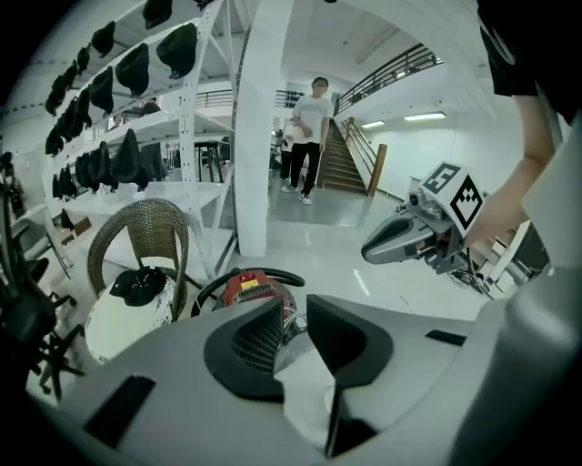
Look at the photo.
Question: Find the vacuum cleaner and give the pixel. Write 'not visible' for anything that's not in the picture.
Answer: (251,288)

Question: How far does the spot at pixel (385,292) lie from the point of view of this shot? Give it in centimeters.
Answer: 100.0 centimeters from the camera.

